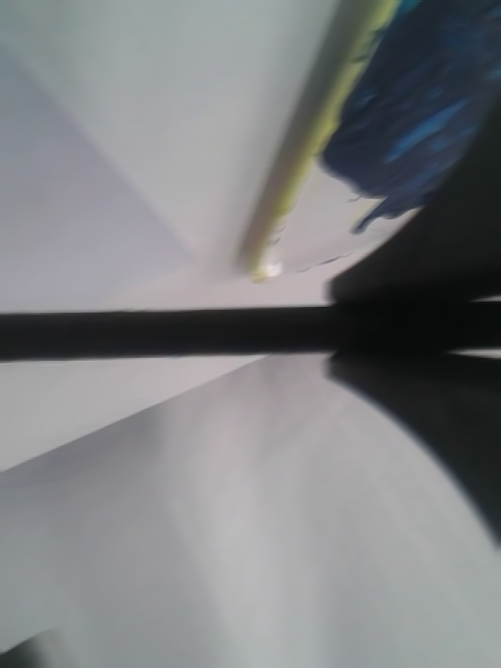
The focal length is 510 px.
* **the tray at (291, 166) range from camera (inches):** 8.9
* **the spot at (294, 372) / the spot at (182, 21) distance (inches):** 20.0
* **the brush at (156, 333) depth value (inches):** 4.0
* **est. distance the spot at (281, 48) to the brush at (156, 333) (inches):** 4.6
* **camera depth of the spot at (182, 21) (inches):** 5.6
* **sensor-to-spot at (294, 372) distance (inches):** 24.5
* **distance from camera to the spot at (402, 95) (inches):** 8.6
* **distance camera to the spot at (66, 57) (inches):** 5.4
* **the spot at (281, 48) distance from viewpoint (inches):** 6.6
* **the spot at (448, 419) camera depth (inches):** 2.8
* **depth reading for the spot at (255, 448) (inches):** 23.0
